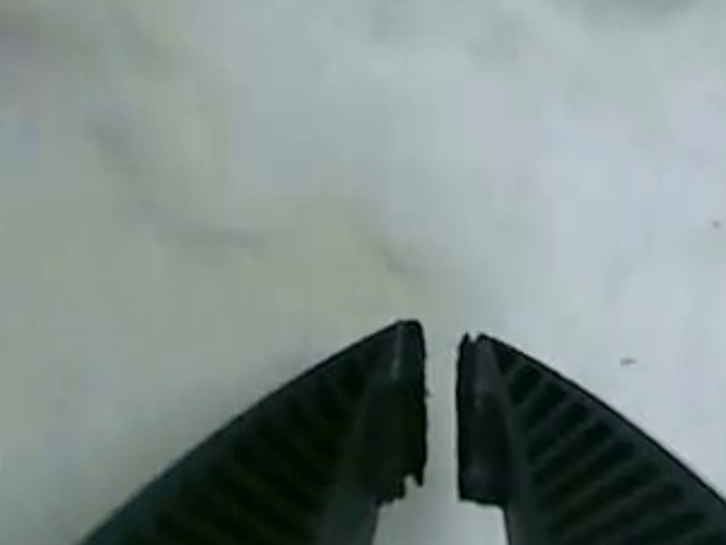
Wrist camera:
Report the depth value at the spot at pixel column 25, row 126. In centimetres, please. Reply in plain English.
In camera coordinates, the spot at pixel column 25, row 126 has a depth of 13.9 centimetres.
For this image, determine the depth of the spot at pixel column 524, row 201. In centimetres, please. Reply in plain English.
Along the camera's viewing axis, the spot at pixel column 524, row 201 is 13.0 centimetres out.
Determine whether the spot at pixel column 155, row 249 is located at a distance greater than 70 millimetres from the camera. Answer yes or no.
Yes
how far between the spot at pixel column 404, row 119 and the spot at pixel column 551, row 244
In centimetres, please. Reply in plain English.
The distance of the spot at pixel column 404, row 119 from the spot at pixel column 551, row 244 is about 2.4 centimetres.
